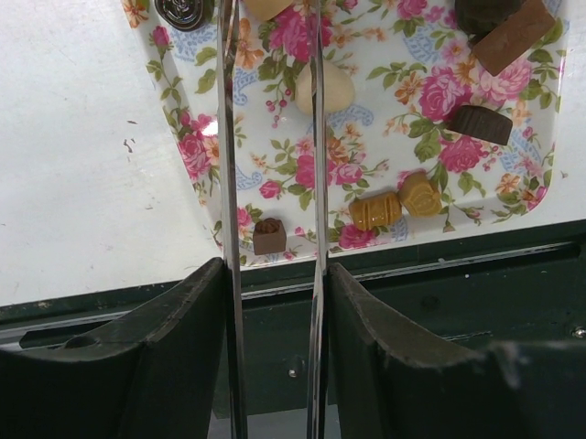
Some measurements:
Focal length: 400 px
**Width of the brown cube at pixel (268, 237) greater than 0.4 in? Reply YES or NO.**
YES

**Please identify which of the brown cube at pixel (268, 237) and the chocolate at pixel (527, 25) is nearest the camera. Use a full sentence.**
From the camera's viewpoint, the closer of the brown cube at pixel (268, 237) and the chocolate at pixel (527, 25) is the chocolate.

